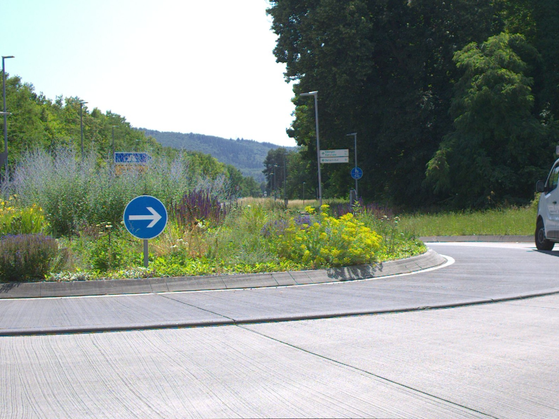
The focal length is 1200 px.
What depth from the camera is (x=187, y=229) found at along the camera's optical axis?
17.9 m

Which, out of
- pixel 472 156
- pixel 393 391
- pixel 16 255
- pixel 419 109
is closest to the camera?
pixel 393 391

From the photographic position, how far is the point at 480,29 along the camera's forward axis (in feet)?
197

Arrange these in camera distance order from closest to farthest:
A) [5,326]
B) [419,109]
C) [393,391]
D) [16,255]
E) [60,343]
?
[393,391] → [60,343] → [5,326] → [16,255] → [419,109]

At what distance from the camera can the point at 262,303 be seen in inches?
544

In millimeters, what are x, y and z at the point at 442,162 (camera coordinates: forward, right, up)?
(53557, 7330, 2109)

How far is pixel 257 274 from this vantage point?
1579 centimetres

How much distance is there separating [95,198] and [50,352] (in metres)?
9.12

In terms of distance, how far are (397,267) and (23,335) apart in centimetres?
729

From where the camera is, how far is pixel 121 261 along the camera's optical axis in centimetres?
1589

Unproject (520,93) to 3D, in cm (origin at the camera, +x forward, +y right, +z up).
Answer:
(5356, 1081, 520)

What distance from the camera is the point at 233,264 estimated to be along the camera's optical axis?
16.0 metres

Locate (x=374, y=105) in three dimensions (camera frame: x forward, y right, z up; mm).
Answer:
(69350, 5521, 6000)

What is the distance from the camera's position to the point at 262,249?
16.9 m

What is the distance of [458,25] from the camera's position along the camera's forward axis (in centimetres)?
6144

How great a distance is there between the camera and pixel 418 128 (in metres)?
61.9

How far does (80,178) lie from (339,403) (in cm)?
1178

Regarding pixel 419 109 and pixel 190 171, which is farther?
pixel 419 109

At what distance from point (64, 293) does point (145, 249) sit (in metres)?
3.59

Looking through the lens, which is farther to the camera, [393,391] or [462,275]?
[462,275]

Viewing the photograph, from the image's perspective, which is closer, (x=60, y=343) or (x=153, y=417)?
(x=153, y=417)

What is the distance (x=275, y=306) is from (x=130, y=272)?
297 cm

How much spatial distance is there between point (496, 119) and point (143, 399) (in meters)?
48.2
